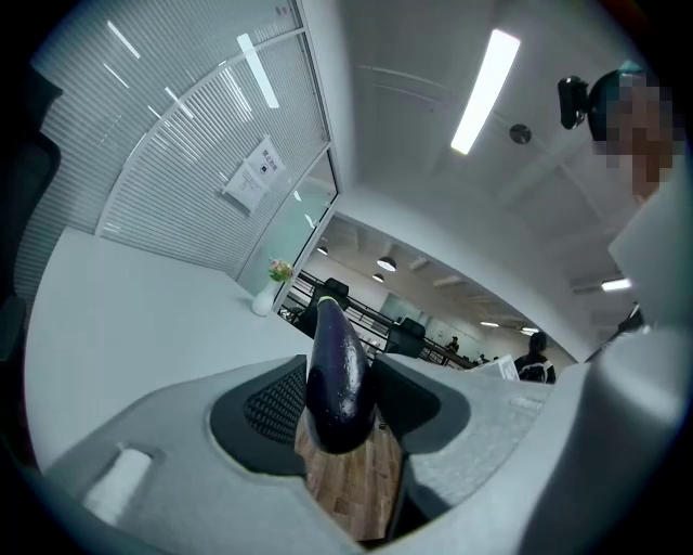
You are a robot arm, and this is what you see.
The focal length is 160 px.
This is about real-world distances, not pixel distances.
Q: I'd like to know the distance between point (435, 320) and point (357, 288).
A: 2.88 m
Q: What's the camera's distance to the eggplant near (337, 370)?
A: 0.09 m
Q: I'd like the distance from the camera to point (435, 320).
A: 5.03 m
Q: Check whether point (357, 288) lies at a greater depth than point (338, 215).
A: Yes
